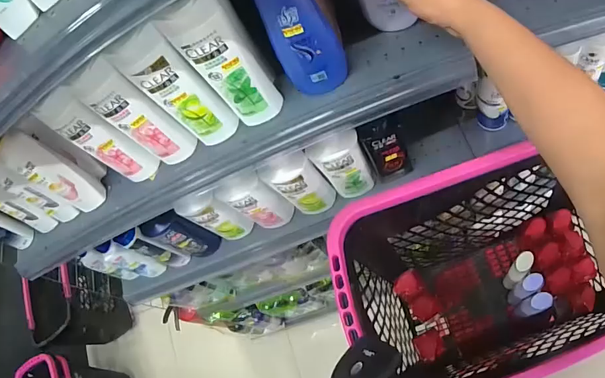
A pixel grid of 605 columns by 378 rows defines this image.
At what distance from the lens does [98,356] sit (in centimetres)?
187.6

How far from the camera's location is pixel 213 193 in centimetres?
70.3

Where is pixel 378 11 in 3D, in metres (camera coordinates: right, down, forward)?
(0.093, -0.234, 0.492)

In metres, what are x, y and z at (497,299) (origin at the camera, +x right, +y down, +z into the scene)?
(0.482, 0.283, 0.909)

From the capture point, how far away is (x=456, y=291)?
0.98 m

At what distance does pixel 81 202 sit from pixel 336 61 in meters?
0.46

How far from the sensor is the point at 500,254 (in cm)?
96.8

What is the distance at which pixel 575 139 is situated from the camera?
282 mm

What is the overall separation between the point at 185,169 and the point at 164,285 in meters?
0.52

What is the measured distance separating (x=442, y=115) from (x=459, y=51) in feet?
1.07

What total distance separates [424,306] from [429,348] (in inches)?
3.57

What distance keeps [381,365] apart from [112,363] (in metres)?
1.93

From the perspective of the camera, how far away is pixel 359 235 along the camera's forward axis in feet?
2.44

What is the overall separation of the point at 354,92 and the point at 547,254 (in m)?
0.58

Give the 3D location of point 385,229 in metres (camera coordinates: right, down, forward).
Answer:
(0.157, 0.076, 0.756)

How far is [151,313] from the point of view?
5.940ft

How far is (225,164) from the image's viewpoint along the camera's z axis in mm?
554

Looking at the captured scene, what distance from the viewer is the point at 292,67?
48.1 cm
